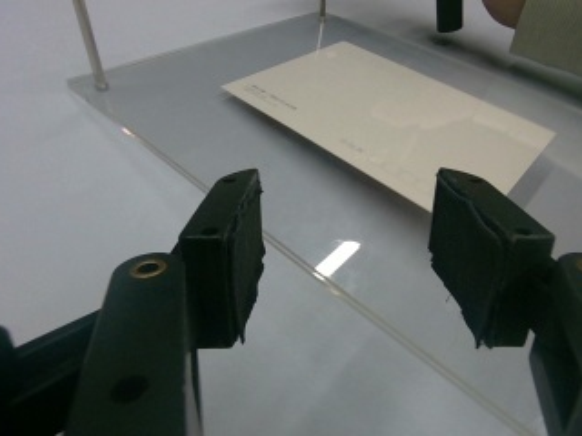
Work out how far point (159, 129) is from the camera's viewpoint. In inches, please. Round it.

It's about 9 in away.

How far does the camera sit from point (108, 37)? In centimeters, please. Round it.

It's about 31 cm away.

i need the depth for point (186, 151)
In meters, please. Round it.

Maybe 0.23 m.

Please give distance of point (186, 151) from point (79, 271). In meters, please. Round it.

roughly 0.09 m

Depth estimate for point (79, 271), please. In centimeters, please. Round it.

Its depth is about 17 cm.

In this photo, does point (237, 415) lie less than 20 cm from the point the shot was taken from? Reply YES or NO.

YES

